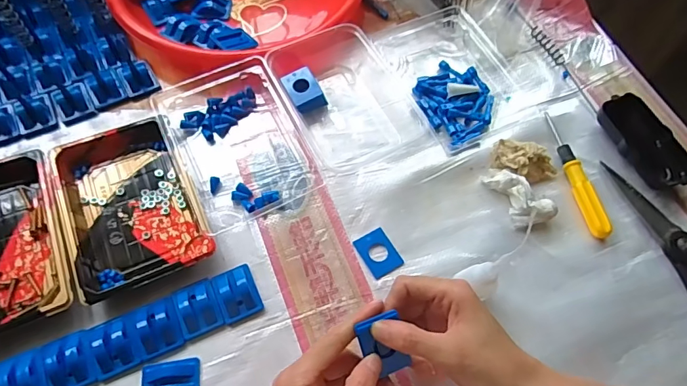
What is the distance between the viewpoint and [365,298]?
1.295ft

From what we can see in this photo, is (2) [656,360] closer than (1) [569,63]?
Yes

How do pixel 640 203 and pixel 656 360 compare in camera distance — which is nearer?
pixel 656 360

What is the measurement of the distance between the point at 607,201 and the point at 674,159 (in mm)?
85

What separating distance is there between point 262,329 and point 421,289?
0.465 ft

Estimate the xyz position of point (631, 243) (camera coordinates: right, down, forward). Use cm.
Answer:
(27.9, 4.9, 42.8)

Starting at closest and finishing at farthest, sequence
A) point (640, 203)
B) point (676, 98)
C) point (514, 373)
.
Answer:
point (514, 373) → point (640, 203) → point (676, 98)

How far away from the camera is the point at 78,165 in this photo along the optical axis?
44.1 cm

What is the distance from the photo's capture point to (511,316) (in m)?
0.400

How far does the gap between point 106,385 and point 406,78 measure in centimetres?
41.5

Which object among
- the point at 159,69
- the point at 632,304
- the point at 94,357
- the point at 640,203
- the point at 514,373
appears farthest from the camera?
the point at 159,69

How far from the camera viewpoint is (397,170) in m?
0.459

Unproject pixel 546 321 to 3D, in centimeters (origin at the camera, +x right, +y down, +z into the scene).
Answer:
(17.9, 11.4, 39.1)

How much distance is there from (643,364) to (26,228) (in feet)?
1.824

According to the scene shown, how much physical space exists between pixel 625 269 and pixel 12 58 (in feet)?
2.179

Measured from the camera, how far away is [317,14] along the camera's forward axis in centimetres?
55.1

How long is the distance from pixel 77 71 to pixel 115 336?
0.305 meters

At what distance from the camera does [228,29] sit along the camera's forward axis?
0.520 m

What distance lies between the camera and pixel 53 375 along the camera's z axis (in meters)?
0.353

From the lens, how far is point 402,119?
0.491 meters

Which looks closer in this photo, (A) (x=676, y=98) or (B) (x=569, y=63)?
(B) (x=569, y=63)

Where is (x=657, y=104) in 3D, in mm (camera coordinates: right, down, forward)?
(360, -102, 509)

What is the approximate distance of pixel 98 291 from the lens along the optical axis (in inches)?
14.88
